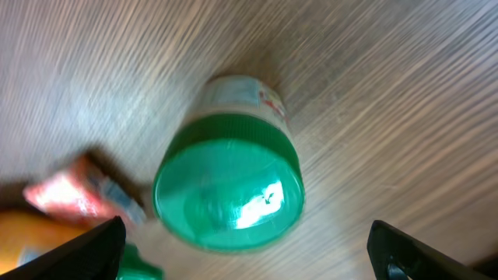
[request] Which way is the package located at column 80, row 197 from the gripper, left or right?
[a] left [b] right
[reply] a
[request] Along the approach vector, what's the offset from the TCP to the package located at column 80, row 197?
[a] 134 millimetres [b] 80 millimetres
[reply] b
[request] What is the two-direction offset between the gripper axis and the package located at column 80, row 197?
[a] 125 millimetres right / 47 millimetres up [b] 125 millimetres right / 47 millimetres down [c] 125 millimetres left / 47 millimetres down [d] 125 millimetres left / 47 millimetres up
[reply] c
